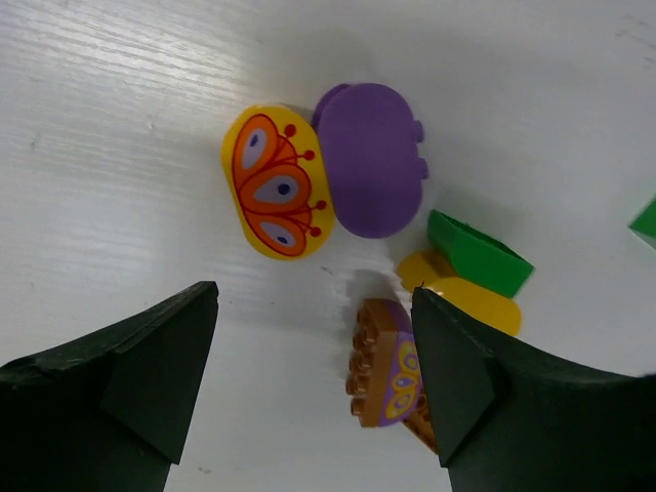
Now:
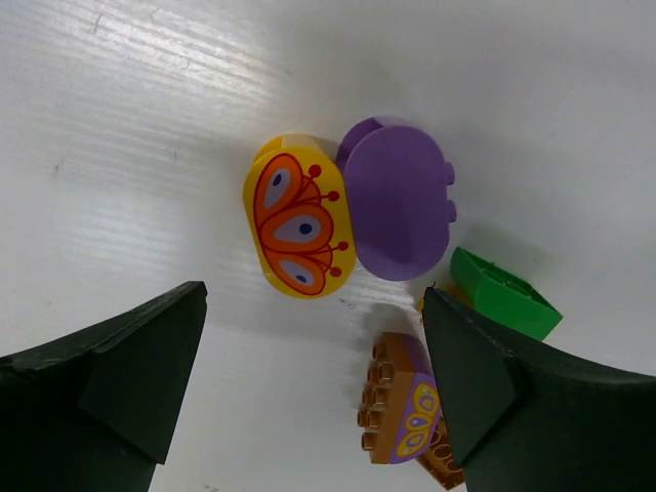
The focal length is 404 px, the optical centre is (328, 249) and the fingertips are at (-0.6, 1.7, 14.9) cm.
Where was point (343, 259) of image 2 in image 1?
[322, 219]
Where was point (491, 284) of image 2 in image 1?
[466, 237]
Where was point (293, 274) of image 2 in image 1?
[274, 235]
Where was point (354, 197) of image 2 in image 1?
[329, 156]
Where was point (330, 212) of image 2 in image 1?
[307, 171]
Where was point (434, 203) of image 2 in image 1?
[406, 160]
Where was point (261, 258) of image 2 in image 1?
[242, 221]
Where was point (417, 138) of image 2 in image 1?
[386, 96]
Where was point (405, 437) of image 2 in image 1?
[392, 398]
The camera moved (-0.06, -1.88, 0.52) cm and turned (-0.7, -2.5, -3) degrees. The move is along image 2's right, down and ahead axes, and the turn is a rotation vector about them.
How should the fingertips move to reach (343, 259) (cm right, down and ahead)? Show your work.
Match in image 1: (322, 219)
Lens distortion: small
Corrected for the turn = (322, 219) rotated by (0.7, 2.5, 3) degrees = (341, 214)
Disparity in y = 214 - 259 = -45 px
Pixels from centre = 214 - 249 = -35 px
Depth = (focal length · move down - pixels from centre · move ahead) / disparity = (404 · (-1.88) - (-35) · 0.52) / (-45) = (-759.52 - (-18.2)) / (-45) = -741.32 / (-45) = 16.5 cm
Right of the camera = (x - centre x) · depth / focal length = (343 - 328) · 16.5 / 404 = 0.6 cm
Down from the camera = (y - centre y) · depth / focal length = (259 - 249) · 16.5 / 404 = 0.4 cm
From the fingertips = (right, down, depth) - fingertips = (0.6, 0.4, 16.5) - (-0.6, 1.7, 14.9) = (1.2, -1.3, 1.6) cm
Would the fingertips close on that exact spot? no
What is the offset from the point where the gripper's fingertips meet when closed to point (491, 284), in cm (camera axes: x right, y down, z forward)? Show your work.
Match in image 1: (466, 237)
Lens distortion: small
Corrected for the turn = (466, 237) rotated by (0.7, 2.5, 3) degrees = (487, 240)
Disparity in y = 240 - 284 = -44 px
Pixels from centre = 240 - 249 = -9 px
Depth = (focal length · move down - pixels from centre · move ahead) / disparity = (404 · (-1.88) - (-9) · 0.52) / (-44) = (-759.52 - (-4.68)) / (-44) = -754.84 / (-44) = 17.2 cm
Right of the camera = (x - centre x) · depth / focal length = (491 - 328) · 17.2 / 404 = 6.9 cm
Down from the camera = (y - centre y) · depth / focal length = (284 - 249) · 17.2 / 404 = 1.5 cm
From the fingertips = (right, down, depth) - fingertips = (6.9, 1.5, 17.2) - (-0.6, 1.7, 14.9) = (7.5, -0.2, 2.3) cm
Would the fingertips close on that exact spot? no
